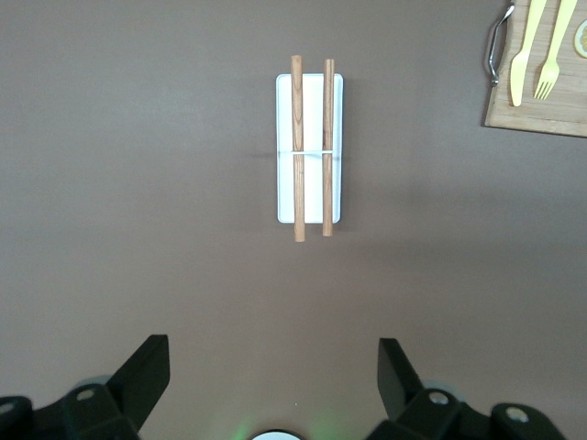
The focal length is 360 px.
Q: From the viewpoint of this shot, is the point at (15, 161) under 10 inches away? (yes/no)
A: No.
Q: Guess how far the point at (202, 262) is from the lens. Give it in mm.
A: 634
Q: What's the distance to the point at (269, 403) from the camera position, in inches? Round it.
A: 27
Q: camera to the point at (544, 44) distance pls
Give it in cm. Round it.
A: 53
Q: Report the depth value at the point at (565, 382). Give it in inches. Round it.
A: 26
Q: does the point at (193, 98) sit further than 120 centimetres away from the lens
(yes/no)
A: No.
